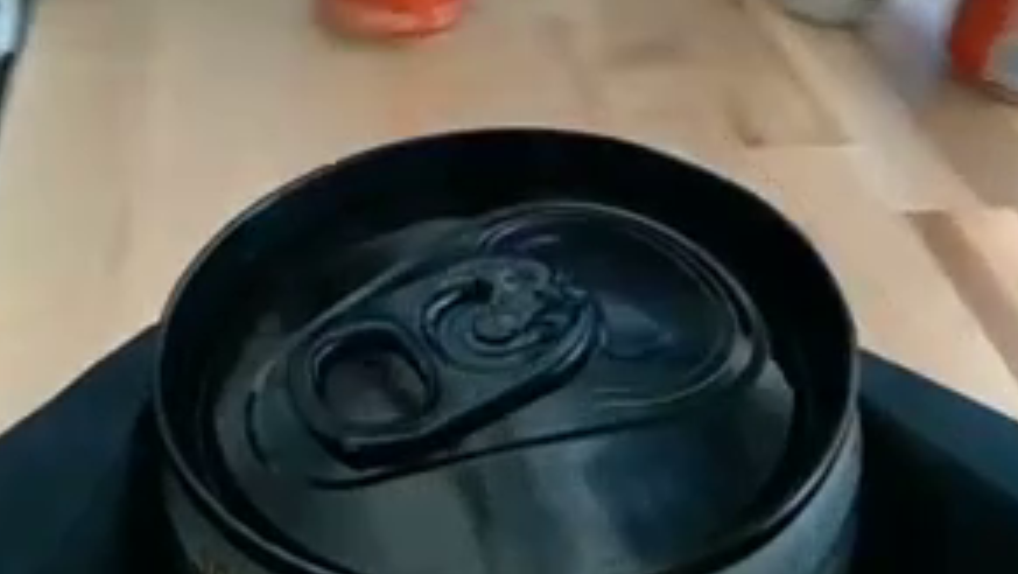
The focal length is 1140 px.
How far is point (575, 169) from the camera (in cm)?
10.8
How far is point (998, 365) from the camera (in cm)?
34.5
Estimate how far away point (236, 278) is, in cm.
10.0
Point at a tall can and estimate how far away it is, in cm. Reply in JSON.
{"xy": [495, 477], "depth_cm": 8.1}
